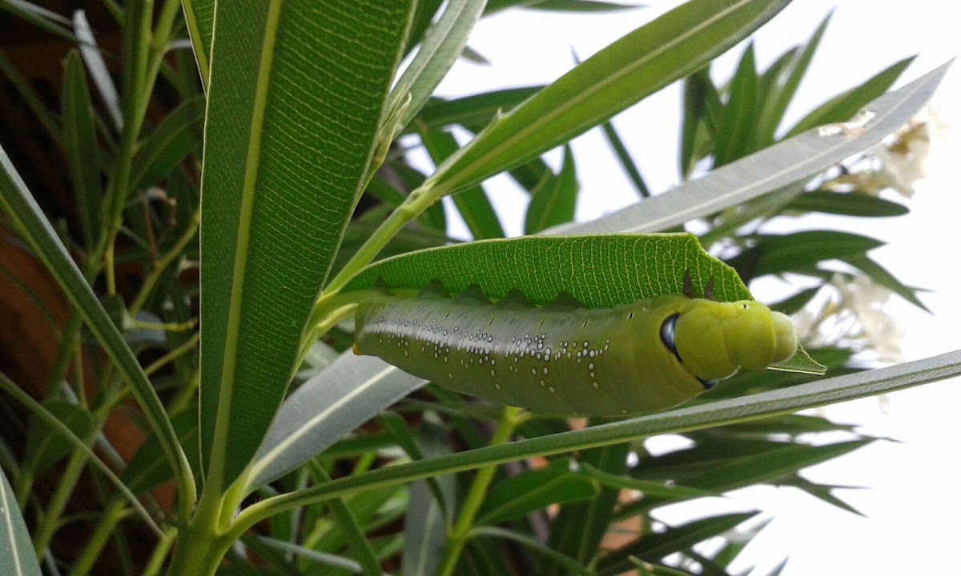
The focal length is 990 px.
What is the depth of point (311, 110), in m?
0.112
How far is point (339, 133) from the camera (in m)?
0.113
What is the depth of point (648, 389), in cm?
12.7
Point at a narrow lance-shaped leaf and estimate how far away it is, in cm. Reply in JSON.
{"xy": [767, 168], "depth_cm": 18.4}
